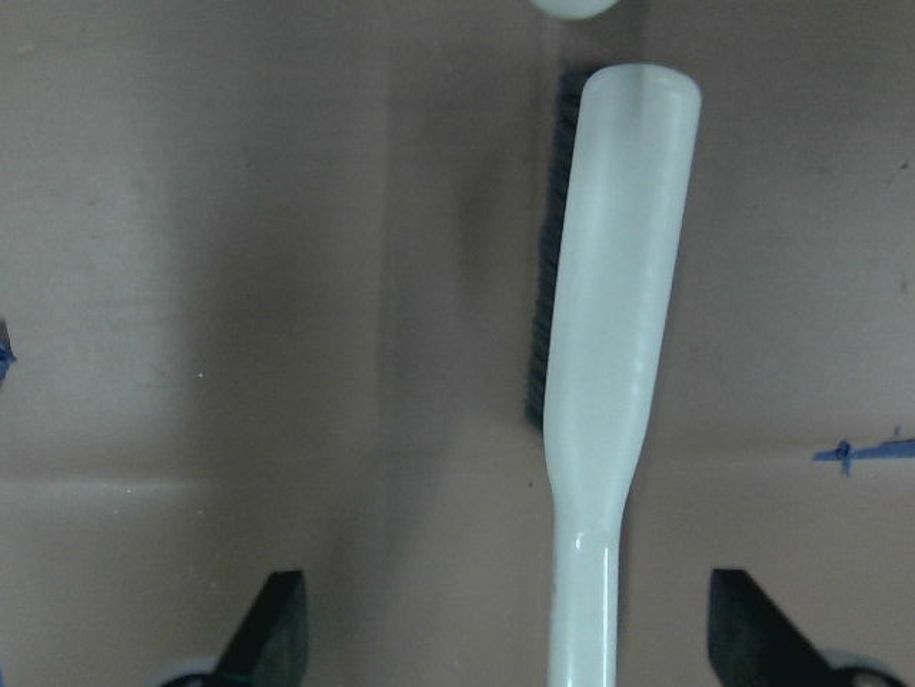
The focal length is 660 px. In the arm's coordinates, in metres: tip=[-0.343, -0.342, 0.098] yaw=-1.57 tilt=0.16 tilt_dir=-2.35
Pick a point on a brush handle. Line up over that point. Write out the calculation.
Brush handle: pixel (639, 108)
Going straight down, the gripper lands at: (459, 418)
Gap right in the picture ≈ 0.050 m
Gap up in the picture ≈ 0.116 m
Picture right, in the arm's axes = (cos(yaw), sin(yaw)) = (cos(-1.57), sin(-1.57)) = (0.001, -1.000)
Picture up, in the arm's axes = (-sin(yaw), cos(yaw)) = (1.000, 0.001)
Move = gap right · picture right + gap up · picture up = 0.050 · (0.001, -1.000) + 0.116 · (1.000, 0.001) = (0.116, -0.050) m
Goal = tip + move = (-0.343, -0.342) + (0.116, -0.050) = (-0.227, -0.392) m
Distance to move = √(0.116² + (-0.050)²) = 0.126 m
Already lined up (within 0.02 m)? 0.126 ≥ 0.02, so no
